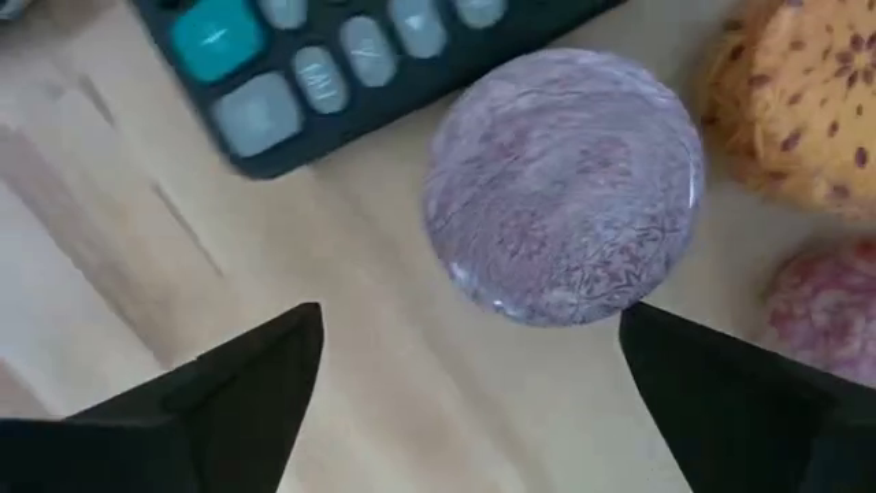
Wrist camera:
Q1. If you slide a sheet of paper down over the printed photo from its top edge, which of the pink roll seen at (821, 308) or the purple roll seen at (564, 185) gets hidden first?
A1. the purple roll

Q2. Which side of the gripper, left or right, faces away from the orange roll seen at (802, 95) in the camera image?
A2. left

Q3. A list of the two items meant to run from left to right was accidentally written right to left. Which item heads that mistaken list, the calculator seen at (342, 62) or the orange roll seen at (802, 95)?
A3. the orange roll

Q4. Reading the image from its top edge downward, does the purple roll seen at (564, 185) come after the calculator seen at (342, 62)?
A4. yes

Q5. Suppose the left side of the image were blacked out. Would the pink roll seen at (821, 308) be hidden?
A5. no

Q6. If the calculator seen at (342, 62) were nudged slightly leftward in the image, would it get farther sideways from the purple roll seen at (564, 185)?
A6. yes

